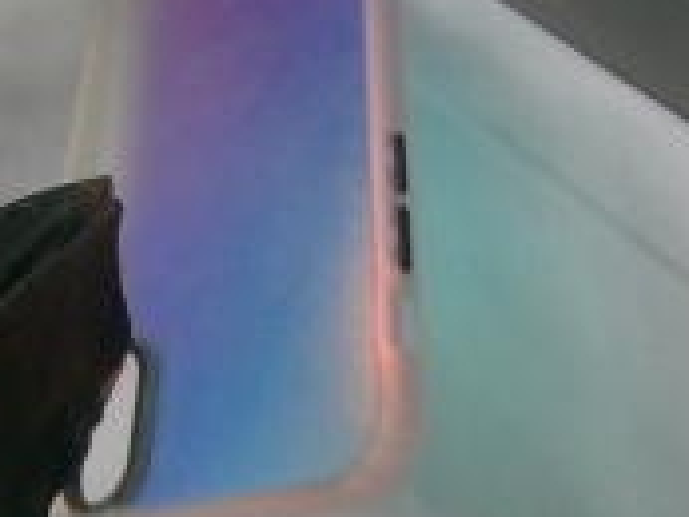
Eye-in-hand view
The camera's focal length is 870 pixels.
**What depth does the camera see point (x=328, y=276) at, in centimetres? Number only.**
12.9

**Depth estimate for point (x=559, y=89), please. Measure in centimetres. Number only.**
26.6

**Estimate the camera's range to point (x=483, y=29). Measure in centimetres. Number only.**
28.5

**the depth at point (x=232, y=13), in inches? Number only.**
6.8

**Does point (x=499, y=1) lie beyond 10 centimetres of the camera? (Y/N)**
Y

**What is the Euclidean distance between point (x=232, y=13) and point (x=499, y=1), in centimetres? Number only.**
14.7

